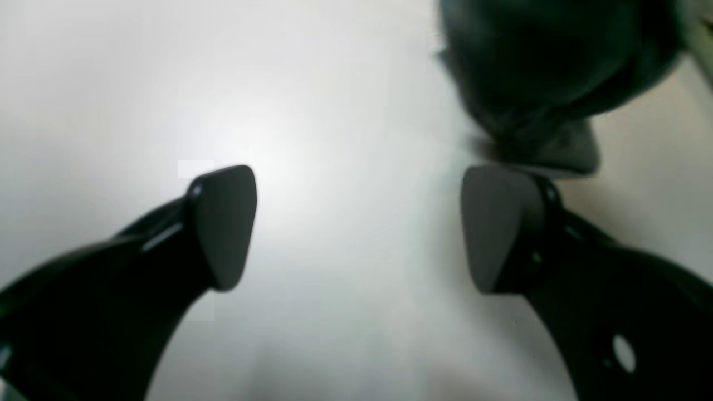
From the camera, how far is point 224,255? ~3.2 inches
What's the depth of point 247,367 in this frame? ~6.8 inches
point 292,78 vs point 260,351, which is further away Point 292,78
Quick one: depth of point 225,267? ~3.2 inches
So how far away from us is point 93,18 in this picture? ~10.0 inches
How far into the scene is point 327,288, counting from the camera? ~7.8 inches
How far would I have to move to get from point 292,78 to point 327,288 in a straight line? ~7.2 inches
